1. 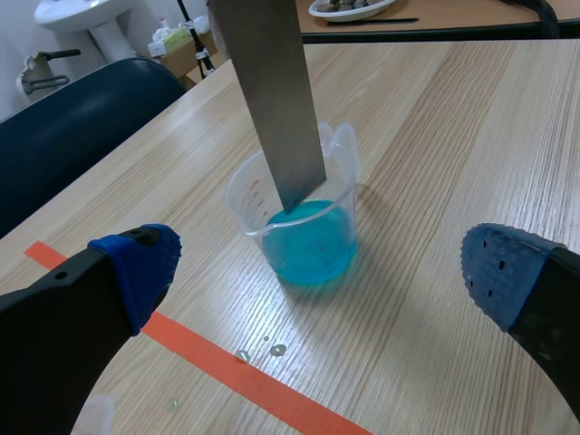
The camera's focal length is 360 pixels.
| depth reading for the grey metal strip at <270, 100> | 0.19 metres |
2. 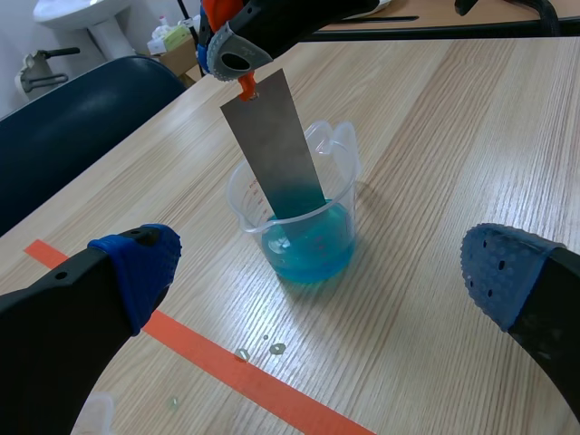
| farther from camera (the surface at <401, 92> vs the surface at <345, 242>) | the surface at <401, 92> |
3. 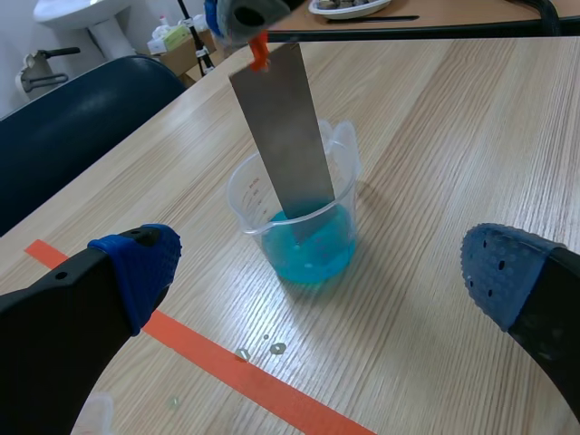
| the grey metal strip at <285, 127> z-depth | 0.21 metres |
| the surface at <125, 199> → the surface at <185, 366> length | 0.26 metres |
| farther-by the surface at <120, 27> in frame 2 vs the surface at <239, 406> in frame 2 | 1.88 metres |
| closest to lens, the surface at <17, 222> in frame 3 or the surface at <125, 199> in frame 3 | the surface at <125, 199> in frame 3 |
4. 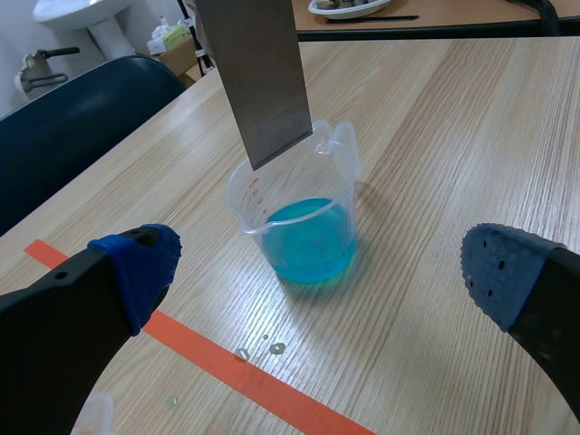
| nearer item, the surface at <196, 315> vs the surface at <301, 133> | the surface at <301, 133> |
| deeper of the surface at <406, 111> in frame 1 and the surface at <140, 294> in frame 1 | the surface at <406, 111> in frame 1 |
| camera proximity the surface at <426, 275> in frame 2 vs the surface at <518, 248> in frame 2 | the surface at <518, 248> in frame 2 |
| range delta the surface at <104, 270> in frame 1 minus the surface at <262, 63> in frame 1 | -0.09 metres |
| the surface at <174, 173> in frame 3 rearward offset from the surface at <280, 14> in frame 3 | 0.31 metres |
